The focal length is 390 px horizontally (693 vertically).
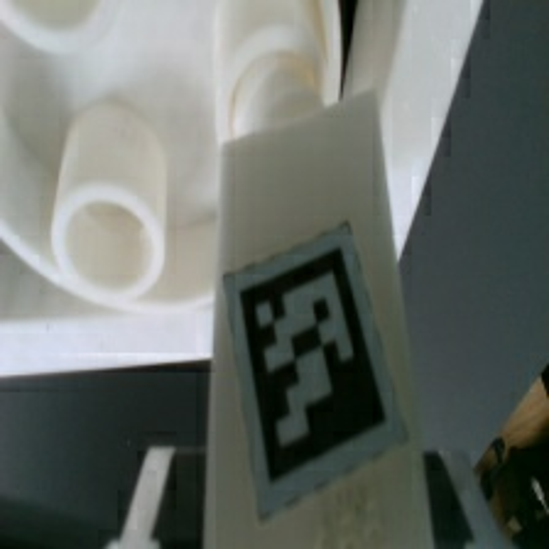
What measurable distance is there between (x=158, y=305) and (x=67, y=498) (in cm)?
18.7

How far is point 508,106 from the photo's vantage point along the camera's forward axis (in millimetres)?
154

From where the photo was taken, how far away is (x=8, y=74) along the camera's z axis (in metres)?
0.109

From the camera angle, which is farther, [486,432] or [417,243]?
[486,432]

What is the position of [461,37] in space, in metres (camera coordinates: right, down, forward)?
(0.047, -0.034, 0.100)

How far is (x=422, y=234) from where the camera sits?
0.603 feet

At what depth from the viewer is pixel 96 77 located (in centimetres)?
11.5

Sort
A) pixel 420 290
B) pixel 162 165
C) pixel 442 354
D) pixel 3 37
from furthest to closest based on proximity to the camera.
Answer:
pixel 442 354, pixel 420 290, pixel 162 165, pixel 3 37

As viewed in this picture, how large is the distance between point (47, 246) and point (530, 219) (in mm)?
207

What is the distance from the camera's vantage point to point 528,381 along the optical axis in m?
0.275

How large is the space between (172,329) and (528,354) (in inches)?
9.20

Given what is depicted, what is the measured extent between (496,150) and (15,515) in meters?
0.322

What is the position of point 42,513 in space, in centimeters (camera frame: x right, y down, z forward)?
(-16.7, 9.7, 27.5)

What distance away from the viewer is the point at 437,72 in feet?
0.342

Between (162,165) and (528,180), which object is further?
(528,180)

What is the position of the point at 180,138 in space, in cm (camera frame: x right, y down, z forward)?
(-3.3, -2.5, 13.0)

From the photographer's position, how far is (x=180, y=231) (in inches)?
5.85

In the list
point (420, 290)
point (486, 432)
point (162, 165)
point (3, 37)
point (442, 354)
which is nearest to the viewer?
point (3, 37)

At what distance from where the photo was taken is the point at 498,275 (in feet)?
0.685

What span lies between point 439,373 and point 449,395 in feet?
0.085

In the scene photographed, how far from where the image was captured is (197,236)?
5.85 inches

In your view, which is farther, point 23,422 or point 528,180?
point 23,422

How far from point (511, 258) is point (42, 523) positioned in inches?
12.66
